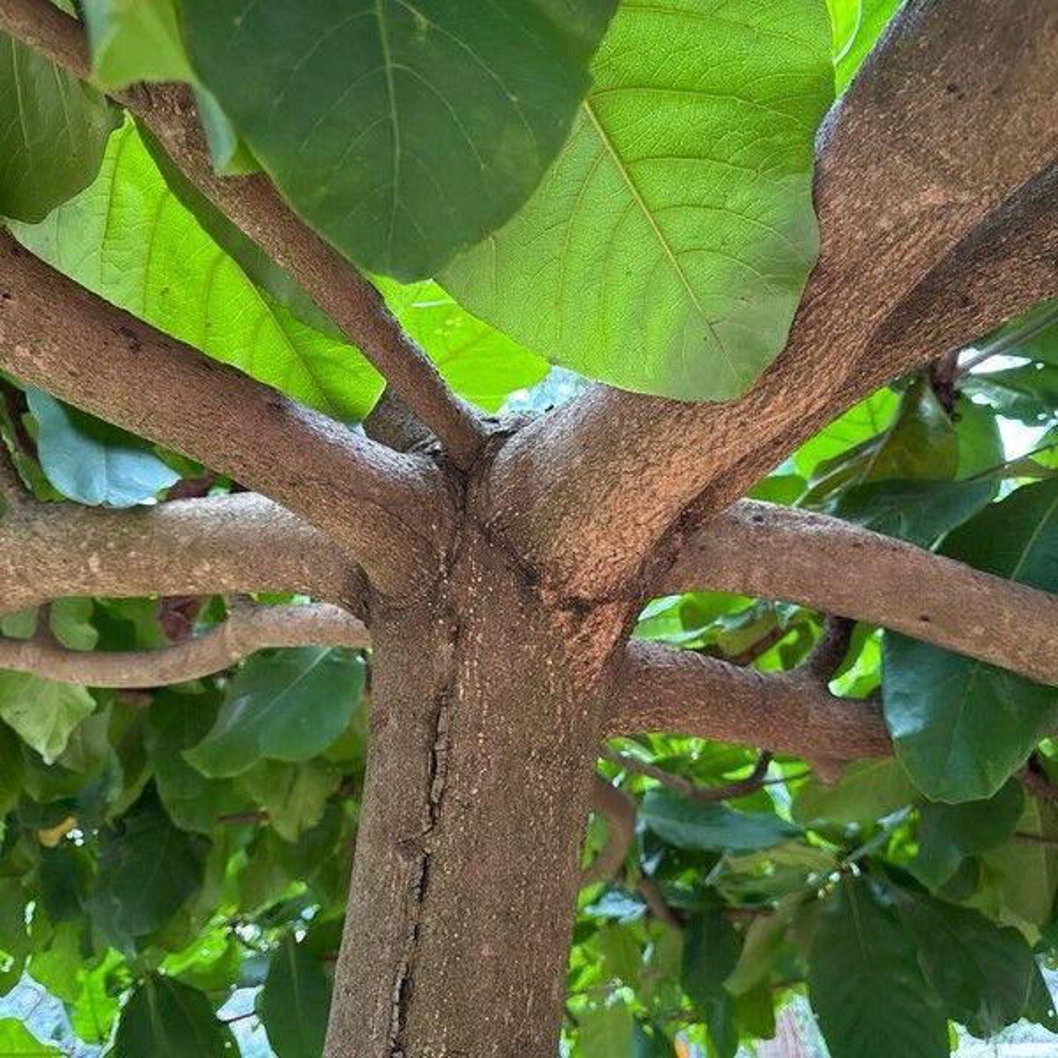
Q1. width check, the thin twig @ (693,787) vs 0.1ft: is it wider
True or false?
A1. false

